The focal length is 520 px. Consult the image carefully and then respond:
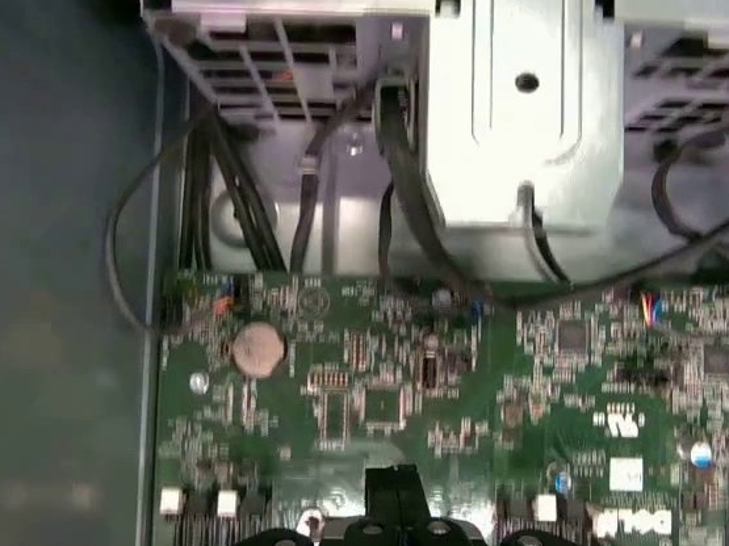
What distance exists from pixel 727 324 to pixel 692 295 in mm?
18

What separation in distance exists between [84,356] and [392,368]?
0.353 feet

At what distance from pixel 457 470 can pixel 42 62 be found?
0.190 m

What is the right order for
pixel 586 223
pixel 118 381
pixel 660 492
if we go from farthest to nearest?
pixel 660 492
pixel 118 381
pixel 586 223

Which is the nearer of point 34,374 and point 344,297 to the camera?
point 34,374

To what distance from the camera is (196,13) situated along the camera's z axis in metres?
0.132

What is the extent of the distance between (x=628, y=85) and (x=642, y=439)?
0.436 feet

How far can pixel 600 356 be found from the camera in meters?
0.205

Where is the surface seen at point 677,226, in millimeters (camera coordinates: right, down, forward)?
(117, -18, 194)

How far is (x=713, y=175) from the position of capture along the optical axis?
0.730 feet

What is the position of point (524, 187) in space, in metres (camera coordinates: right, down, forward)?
(0.039, -0.021, 0.126)

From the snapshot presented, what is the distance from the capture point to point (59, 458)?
0.469 feet

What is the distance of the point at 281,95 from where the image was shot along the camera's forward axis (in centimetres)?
18.7

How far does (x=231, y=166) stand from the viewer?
0.214 meters

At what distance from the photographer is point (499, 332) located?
205 millimetres

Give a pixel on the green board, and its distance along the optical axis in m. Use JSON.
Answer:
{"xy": [380, 402], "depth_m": 0.204}

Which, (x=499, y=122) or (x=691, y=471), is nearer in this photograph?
(x=499, y=122)

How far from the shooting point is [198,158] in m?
0.223

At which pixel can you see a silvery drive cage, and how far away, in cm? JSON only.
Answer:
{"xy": [524, 87], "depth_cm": 13.0}
